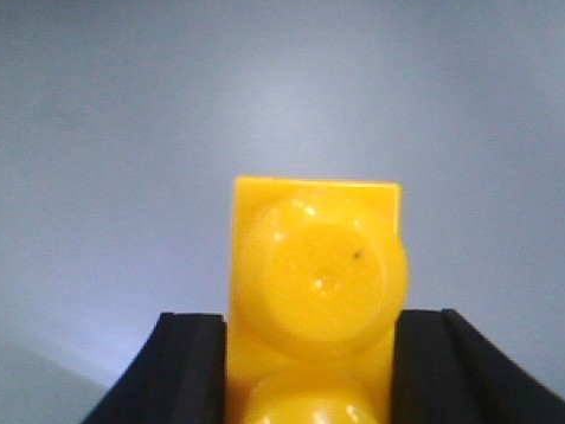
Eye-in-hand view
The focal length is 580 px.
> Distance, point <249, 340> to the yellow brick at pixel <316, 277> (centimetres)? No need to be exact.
It's about 2 centimetres.
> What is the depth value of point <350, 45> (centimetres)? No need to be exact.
The camera is 126 centimetres from point <350, 45>.
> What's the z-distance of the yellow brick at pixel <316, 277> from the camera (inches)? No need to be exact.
Maybe 4 inches.
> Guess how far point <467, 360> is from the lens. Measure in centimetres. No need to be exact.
That's 10 centimetres.
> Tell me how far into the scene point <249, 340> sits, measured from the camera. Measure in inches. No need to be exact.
It's roughly 4 inches from the lens.
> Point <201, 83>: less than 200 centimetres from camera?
Yes.
